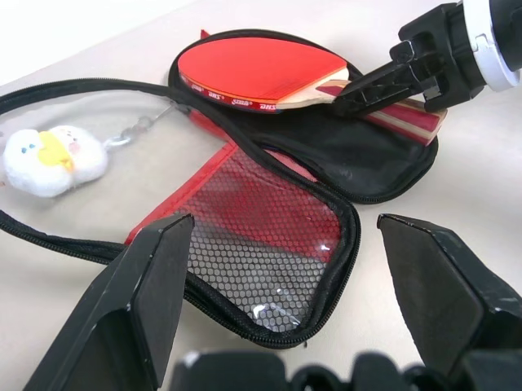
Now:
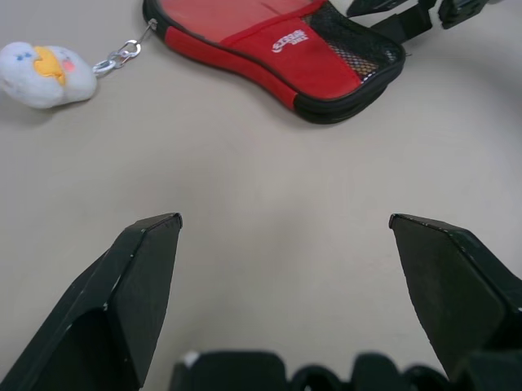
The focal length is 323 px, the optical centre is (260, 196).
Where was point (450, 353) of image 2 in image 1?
on the gripper
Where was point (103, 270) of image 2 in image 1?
on the gripper
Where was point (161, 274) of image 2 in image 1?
on the gripper
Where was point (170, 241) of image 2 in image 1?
on the gripper
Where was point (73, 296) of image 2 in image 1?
on the gripper
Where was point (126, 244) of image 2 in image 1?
on the gripper
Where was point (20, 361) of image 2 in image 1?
on the gripper
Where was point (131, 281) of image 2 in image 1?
on the gripper
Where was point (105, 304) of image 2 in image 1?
on the gripper
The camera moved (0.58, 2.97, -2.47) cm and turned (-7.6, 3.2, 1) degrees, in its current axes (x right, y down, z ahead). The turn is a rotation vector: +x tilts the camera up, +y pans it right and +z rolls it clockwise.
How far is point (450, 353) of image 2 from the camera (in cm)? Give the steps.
In image 1: it moves with the camera, so can't triangulate
Depth by eye ≈ 7.2 cm
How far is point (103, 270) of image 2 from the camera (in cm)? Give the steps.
In image 1: it moves with the camera, so can't triangulate
Depth by eye ≈ 6.4 cm
